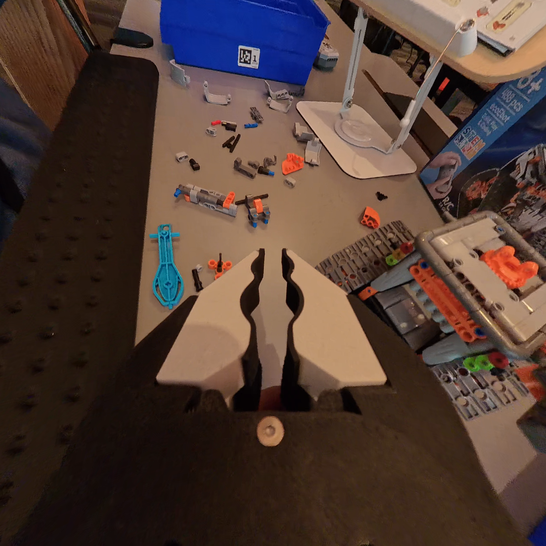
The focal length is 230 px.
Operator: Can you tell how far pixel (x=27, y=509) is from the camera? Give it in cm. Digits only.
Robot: 12.0
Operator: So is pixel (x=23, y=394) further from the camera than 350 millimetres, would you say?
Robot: No.
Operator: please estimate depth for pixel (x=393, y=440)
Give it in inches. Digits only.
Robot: 1.9
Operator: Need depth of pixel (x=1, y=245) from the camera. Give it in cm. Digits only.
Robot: 19.9
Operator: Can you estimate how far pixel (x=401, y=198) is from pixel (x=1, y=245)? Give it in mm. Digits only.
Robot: 483
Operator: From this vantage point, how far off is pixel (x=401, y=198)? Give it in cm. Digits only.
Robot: 36.8
